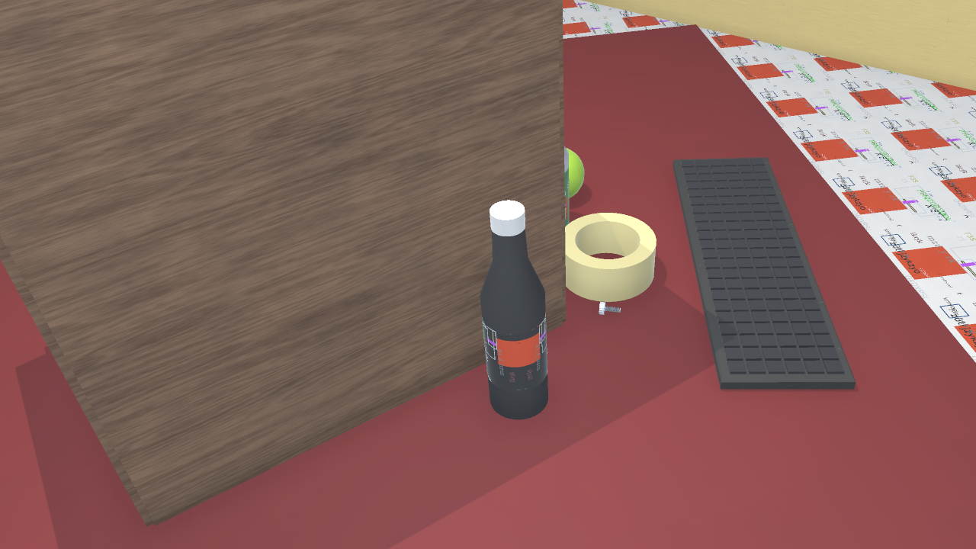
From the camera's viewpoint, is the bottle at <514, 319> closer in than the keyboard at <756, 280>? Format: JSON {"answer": true}
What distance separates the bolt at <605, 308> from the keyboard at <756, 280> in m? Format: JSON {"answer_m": 0.176}
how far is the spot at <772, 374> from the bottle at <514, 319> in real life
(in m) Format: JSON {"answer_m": 0.282}
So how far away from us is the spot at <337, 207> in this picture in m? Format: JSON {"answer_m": 0.680}
